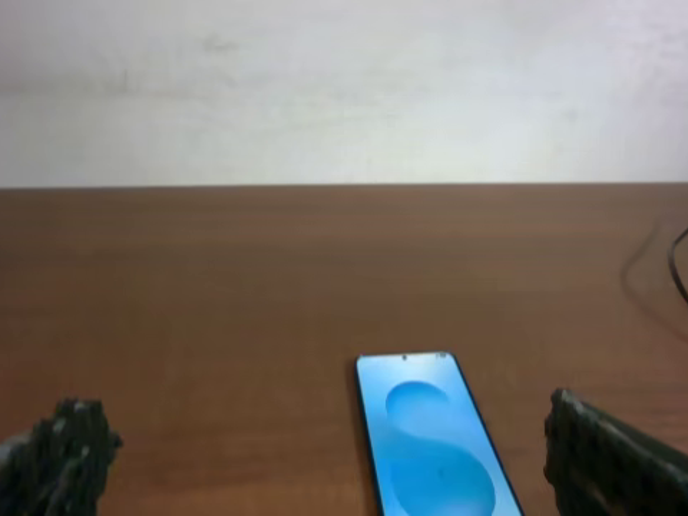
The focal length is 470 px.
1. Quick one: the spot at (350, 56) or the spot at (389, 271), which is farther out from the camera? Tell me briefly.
The spot at (350, 56), I'd say.
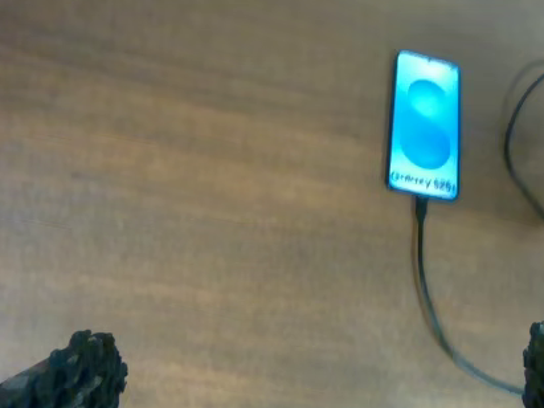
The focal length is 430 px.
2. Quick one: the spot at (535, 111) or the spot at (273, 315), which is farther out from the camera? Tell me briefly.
The spot at (535, 111), I'd say.
